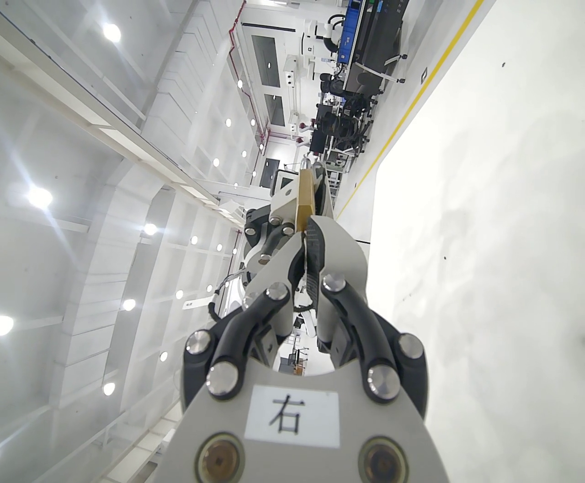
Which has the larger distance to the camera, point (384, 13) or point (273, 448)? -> Point (384, 13)
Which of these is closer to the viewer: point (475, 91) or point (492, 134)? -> Point (492, 134)
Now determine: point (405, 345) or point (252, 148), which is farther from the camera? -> Point (252, 148)
